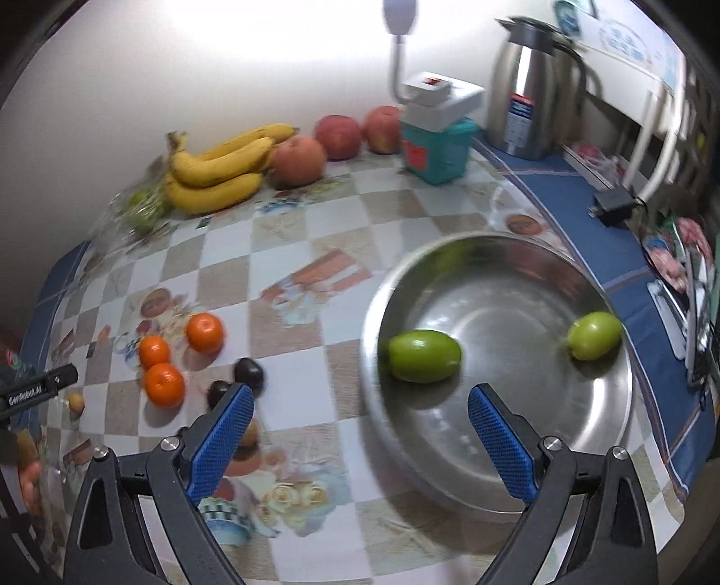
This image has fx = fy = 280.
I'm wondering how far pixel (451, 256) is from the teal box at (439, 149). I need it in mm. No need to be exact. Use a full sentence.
The teal box at (439, 149) and pixel (451, 256) sit about 150 millimetres from each other.
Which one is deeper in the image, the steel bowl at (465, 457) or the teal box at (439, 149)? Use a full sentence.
Of the pair the teal box at (439, 149) and the steel bowl at (465, 457), the one farther out is the teal box.
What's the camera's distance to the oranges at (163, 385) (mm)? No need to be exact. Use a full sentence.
The oranges at (163, 385) appear at a camera distance of 177 millimetres.
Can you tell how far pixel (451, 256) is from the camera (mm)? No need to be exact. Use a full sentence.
Looking through the camera, pixel (451, 256) is about 227 millimetres away.
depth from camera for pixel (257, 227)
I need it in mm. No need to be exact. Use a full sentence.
From the lens, pixel (257, 227) is about 301 millimetres away.
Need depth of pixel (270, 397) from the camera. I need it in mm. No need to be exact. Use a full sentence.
From the look of it, pixel (270, 397) is 199 millimetres from the camera.
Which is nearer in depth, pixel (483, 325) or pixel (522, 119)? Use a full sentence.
In the comparison between pixel (483, 325) and pixel (522, 119), the closer to the camera is pixel (483, 325).
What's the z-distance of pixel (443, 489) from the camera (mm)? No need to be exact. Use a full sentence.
The photo places pixel (443, 489) at a depth of 128 millimetres.
